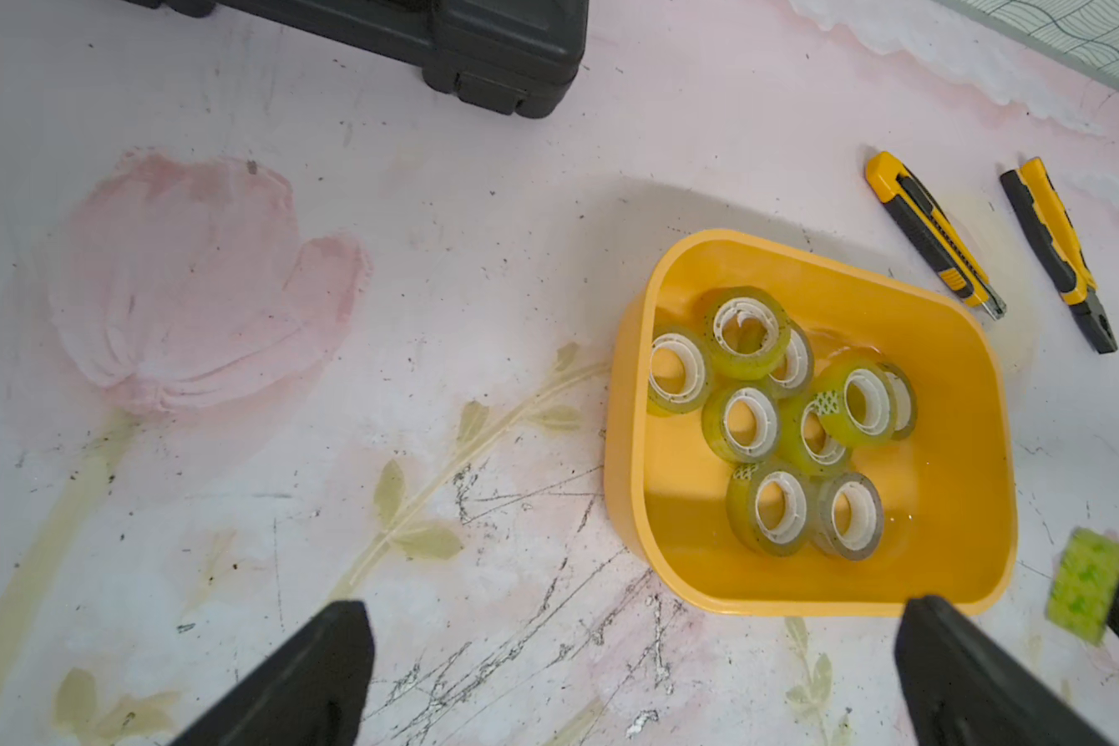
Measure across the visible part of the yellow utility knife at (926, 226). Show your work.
Actual size ~ 15.2 cm
Opposite edges: (874, 156), (994, 318)
Size in the image = sqrt((994 - 874)**2 + (318 - 156)**2) = 202 px
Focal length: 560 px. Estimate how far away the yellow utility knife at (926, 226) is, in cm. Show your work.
Distance from the camera = focal length * actual size / size in the image = 560 * 15.2 / 202 = 42.1 cm
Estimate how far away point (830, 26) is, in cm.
45.3
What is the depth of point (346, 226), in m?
0.266
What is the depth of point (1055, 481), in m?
0.441
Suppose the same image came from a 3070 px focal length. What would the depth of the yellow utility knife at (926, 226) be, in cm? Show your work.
Distance from the camera = focal length * actual size / size in the image = 3070 * 15.2 / 202 = 231.0 cm
